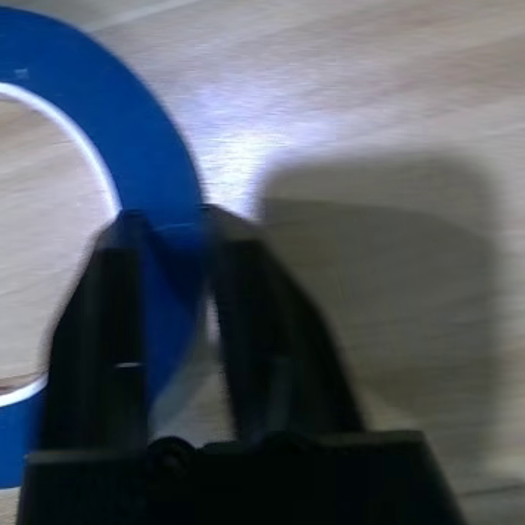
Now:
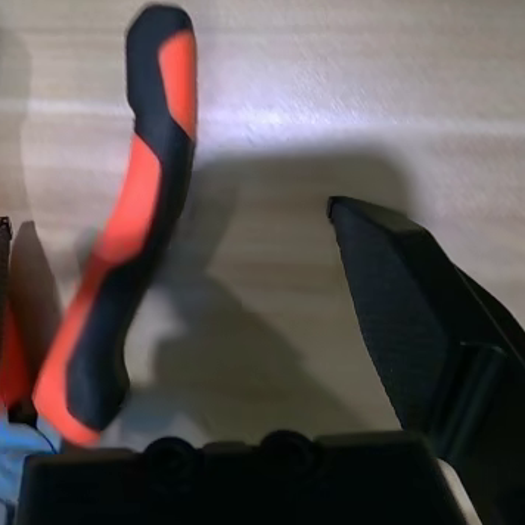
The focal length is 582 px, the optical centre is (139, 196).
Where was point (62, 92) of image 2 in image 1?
out of view
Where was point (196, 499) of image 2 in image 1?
on the gripper
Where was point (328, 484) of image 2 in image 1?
on the gripper
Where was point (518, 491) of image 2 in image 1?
on the gripper
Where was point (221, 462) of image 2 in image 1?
on the gripper
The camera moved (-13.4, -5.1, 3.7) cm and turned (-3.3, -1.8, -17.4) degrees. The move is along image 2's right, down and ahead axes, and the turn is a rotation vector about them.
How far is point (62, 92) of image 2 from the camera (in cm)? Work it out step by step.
Match in image 1: out of view, so can't triangulate
Depth ≈ 14.7 cm
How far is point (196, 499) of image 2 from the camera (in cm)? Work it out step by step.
Match in image 1: it moves with the camera, so can't triangulate
Depth ≈ 6.0 cm
